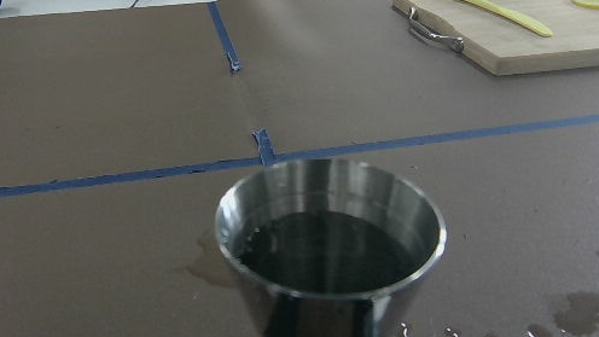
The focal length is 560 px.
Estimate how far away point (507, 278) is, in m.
0.265
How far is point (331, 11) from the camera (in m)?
0.666
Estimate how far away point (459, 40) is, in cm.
52.5
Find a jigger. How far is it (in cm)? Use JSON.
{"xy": [330, 243], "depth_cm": 14.9}
